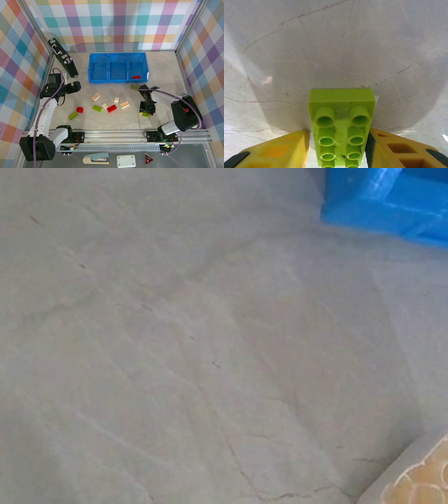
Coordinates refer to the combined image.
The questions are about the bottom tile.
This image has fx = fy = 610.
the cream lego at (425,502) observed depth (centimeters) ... 26.6
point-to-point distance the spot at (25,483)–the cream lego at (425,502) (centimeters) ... 16.7
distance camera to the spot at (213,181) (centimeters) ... 28.1
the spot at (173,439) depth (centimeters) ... 25.8
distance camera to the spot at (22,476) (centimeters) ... 23.9
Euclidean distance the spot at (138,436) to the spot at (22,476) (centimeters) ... 4.8
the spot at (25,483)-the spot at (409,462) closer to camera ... spot at (25,483)
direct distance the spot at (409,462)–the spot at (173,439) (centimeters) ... 10.6
